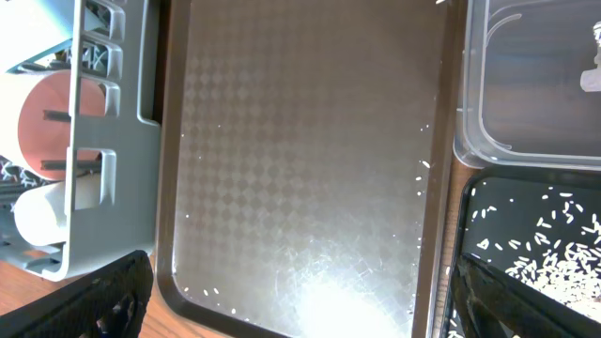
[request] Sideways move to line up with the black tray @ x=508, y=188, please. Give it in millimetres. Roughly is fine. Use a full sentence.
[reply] Lining my fingers up with the black tray @ x=508, y=188 takes a sideways move of 158 mm right.
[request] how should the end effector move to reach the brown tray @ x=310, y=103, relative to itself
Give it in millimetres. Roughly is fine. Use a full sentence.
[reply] Getting the fingertips onto the brown tray @ x=310, y=103 requires moving 11 mm right, 6 mm up and 220 mm forward.
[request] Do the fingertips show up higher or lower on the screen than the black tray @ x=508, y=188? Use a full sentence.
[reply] In the photo, the fingertips appear lower than the black tray @ x=508, y=188.
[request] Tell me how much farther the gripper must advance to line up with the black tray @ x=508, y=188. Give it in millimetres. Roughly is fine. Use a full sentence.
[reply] Along the tool axis, the black tray @ x=508, y=188 sits beyond the tool tip by 130 mm.
